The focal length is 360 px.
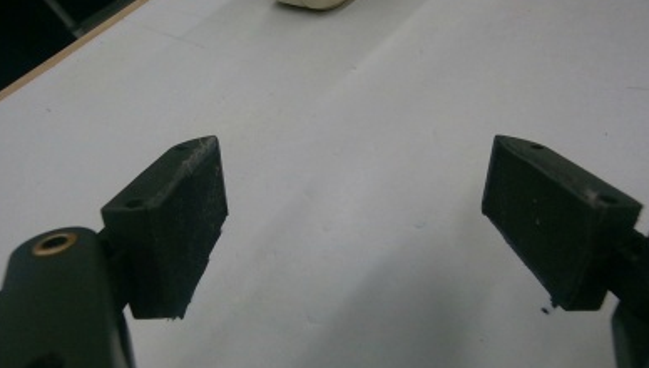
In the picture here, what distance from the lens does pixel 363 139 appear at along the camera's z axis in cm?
16.9

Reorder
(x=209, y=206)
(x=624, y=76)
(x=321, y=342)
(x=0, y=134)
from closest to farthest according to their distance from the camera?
(x=209, y=206) < (x=321, y=342) < (x=624, y=76) < (x=0, y=134)

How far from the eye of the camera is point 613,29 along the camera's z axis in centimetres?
16.4

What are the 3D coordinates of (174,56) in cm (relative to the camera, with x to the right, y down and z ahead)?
(-11.6, -9.9, 28.5)

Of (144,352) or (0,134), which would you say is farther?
(0,134)

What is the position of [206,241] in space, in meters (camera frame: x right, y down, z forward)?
(-0.031, 0.015, 0.096)

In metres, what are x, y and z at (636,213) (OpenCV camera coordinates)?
(0.060, 0.006, 0.067)

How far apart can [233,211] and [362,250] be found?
65 millimetres

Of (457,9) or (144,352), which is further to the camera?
(457,9)

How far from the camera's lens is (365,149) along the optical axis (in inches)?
6.53

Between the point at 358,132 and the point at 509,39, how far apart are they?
9.3cm

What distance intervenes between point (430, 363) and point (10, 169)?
29.1cm

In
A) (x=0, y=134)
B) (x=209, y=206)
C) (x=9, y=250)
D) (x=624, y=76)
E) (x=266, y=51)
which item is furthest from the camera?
(x=0, y=134)

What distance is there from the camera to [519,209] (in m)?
0.090

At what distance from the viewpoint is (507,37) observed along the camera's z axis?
7.17 inches

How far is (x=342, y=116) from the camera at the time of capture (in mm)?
184

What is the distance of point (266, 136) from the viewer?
19.2 centimetres

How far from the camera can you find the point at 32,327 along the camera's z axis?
53mm

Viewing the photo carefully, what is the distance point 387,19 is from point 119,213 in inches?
8.12

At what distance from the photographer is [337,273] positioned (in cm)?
13.3

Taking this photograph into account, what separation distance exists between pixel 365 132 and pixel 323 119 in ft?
0.086

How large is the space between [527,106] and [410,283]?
0.094 m

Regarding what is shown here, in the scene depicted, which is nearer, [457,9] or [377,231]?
[377,231]
